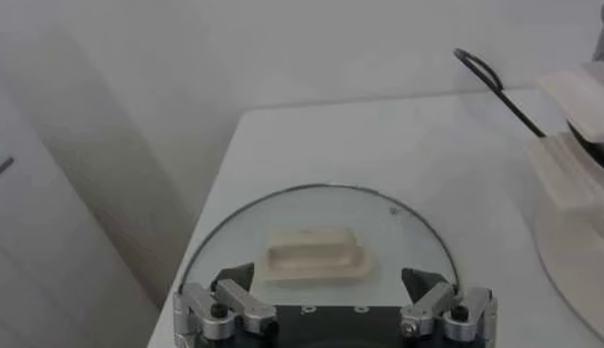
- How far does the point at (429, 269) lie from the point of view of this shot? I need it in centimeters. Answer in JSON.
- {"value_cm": 34.9}
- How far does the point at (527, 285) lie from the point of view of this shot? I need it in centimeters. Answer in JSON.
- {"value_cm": 32.3}
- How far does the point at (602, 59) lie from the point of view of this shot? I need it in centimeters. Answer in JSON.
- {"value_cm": 24.0}
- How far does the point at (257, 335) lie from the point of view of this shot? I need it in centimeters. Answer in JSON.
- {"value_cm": 15.0}
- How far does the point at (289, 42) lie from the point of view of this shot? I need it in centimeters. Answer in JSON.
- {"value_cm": 57.1}
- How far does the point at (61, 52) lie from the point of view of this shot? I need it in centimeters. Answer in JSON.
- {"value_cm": 59.9}
